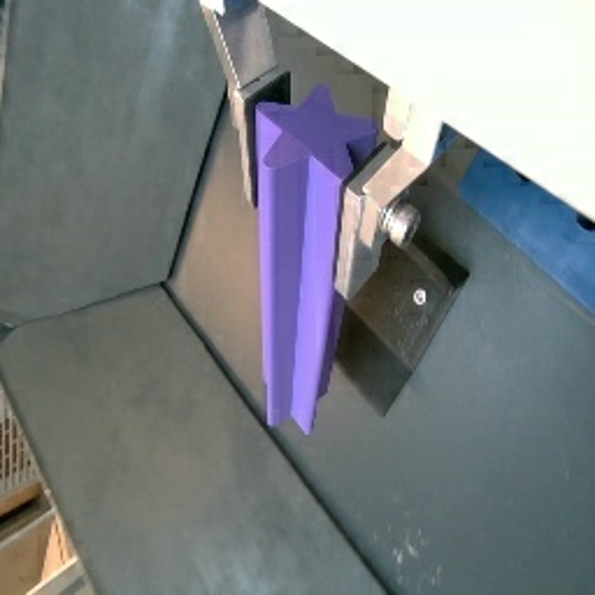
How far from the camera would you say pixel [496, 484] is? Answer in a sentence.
The depth of pixel [496, 484] is 0.288 m.
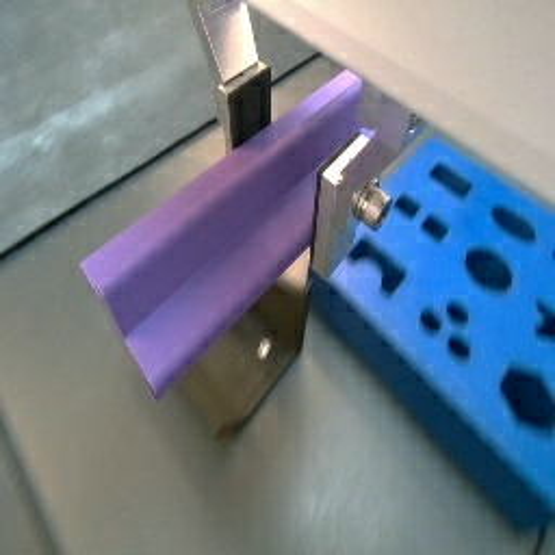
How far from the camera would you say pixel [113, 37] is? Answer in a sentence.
The depth of pixel [113, 37] is 0.431 m.
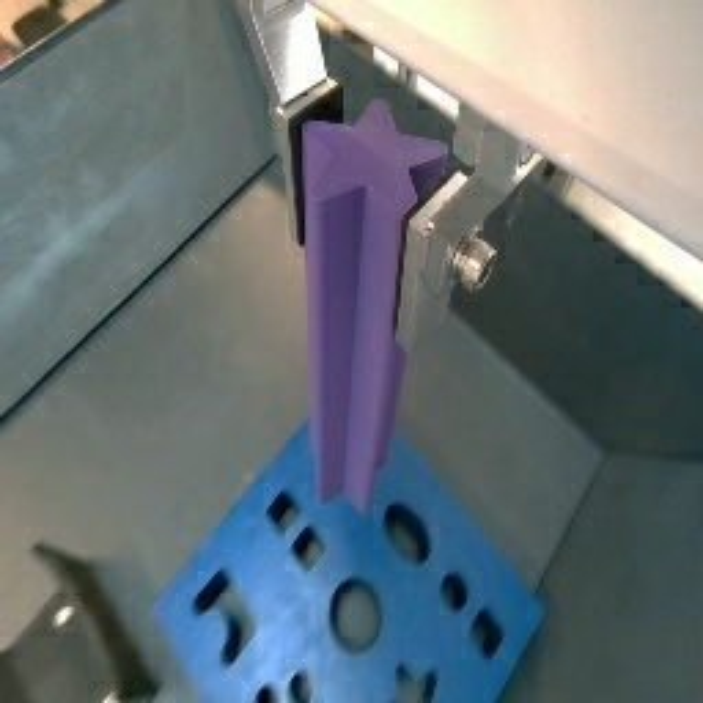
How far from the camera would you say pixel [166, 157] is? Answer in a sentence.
The depth of pixel [166, 157] is 0.525 m.
